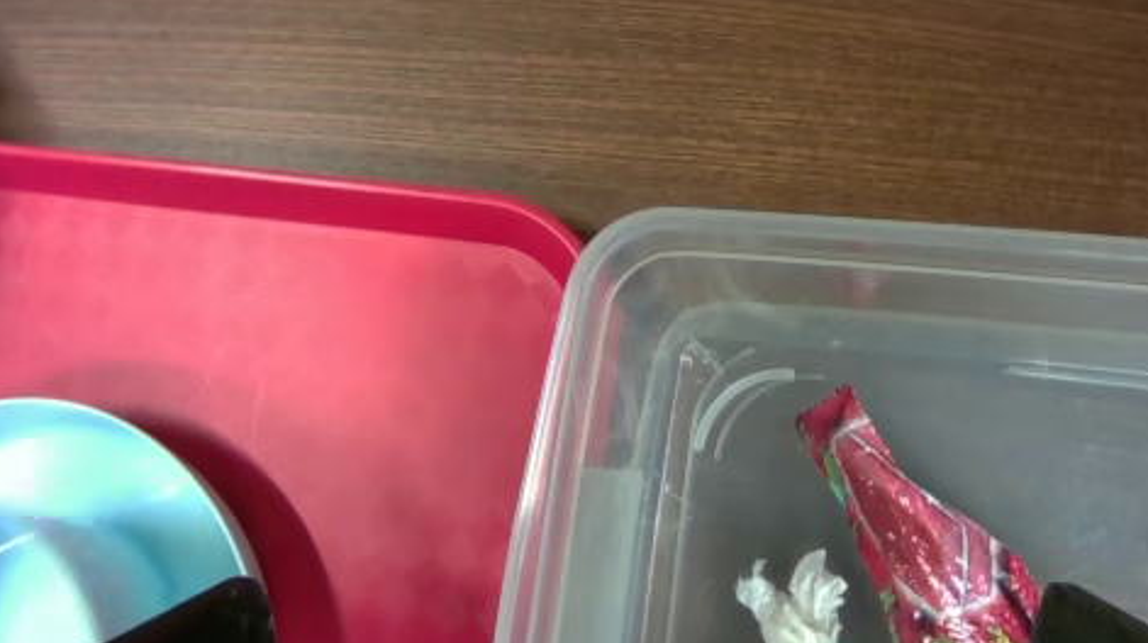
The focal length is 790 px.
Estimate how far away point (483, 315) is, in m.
0.262
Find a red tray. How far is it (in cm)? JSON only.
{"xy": [303, 320], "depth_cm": 27.1}
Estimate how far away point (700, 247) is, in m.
0.154
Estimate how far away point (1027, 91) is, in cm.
25.4
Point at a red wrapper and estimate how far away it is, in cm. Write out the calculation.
Location: (959, 588)
Endpoints: (883, 603), (1012, 552)
Apparent size = sqrt((1012 - 883)**2 + (603 - 552)**2) = 139 px
Actual size ~ 3.8 cm
Depth = focal length * actual size / apparent size = 790 * 3.8 / 139 = 21.6 cm
